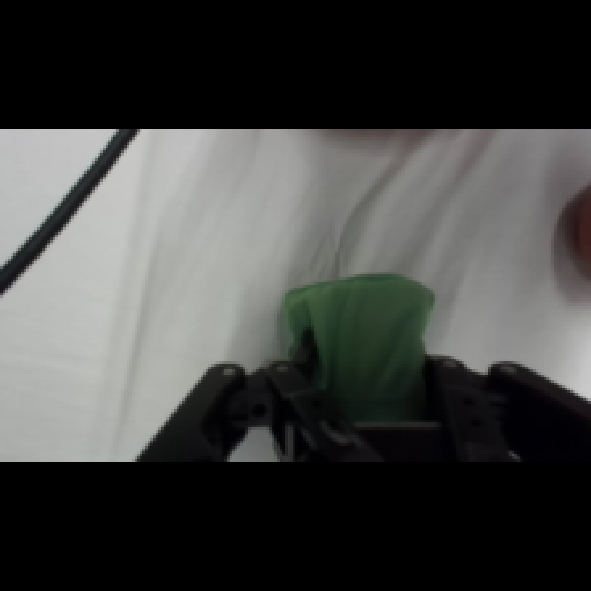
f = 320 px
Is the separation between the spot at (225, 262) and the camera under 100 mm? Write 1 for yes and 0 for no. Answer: 0
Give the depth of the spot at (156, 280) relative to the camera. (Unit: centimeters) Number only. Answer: 22.2
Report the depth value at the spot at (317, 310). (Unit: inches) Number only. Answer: 5.8
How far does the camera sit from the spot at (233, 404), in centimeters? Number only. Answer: 10.4
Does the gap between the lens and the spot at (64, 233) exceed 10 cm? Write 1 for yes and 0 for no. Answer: 1
